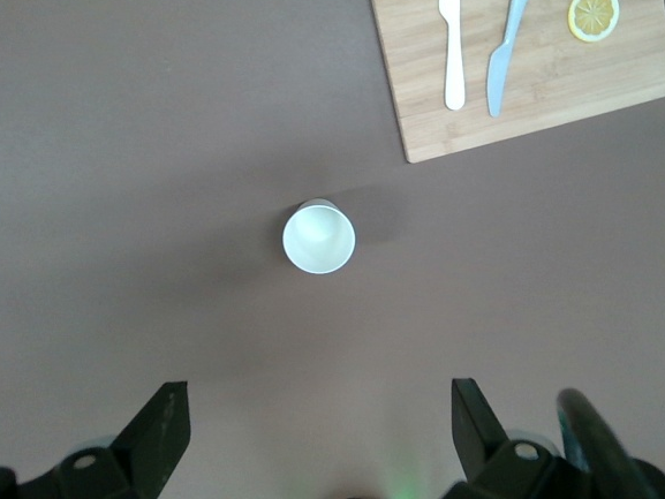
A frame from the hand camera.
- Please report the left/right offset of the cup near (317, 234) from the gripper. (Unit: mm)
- Left 24 mm.
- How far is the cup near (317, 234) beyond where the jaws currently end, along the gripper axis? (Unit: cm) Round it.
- 38 cm.
